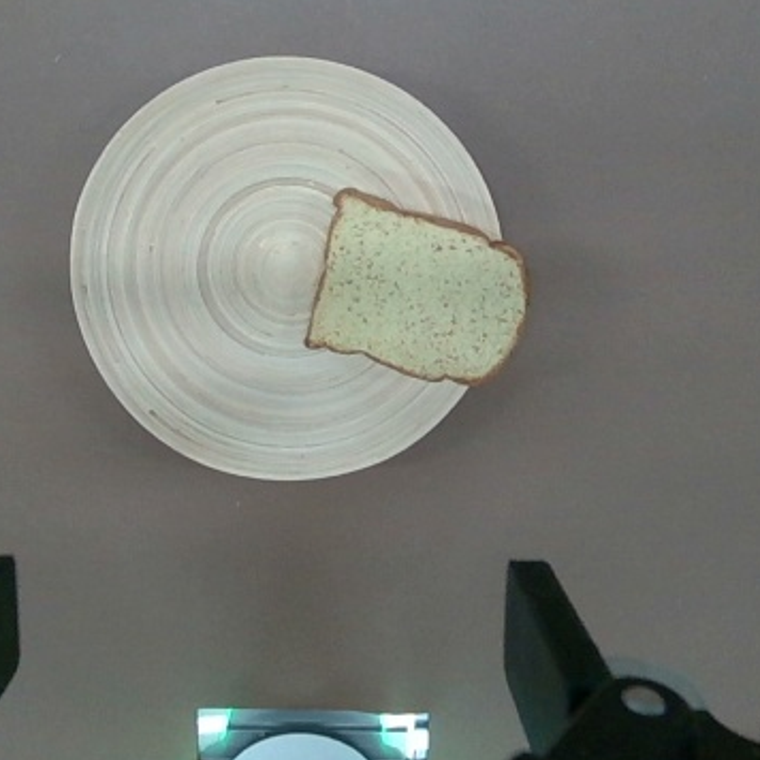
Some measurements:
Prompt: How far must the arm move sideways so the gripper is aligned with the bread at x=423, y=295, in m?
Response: Roughly 0.08 metres right for the bread at x=423, y=295.

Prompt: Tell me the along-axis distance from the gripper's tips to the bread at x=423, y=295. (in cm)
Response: Close to 40 centimetres.

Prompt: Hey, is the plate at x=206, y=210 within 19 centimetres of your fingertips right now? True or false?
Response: False.

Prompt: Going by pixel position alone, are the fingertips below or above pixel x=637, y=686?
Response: In the photo, the fingertips are above pixel x=637, y=686.

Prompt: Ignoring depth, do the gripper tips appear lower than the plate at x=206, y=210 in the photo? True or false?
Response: True.

